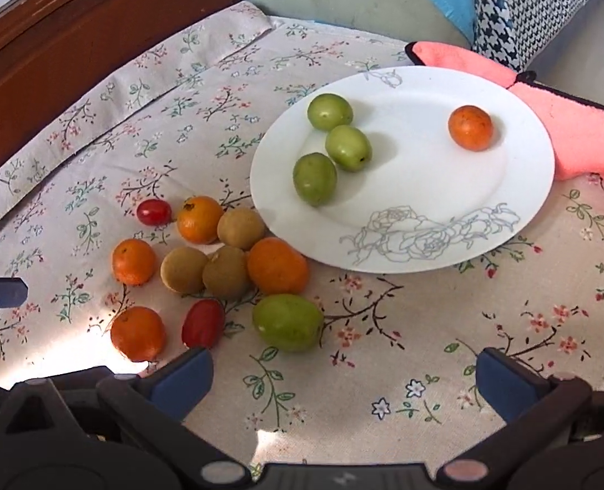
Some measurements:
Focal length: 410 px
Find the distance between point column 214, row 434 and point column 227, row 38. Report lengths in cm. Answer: Close to 43.7 cm.
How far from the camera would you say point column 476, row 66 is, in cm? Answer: The depth is 30.7 cm.
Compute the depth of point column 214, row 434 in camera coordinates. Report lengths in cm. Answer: 19.0 cm.
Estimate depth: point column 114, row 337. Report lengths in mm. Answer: Approximately 212 mm.
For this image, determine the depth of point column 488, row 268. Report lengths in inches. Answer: About 8.5 in.
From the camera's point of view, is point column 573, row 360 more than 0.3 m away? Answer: No.
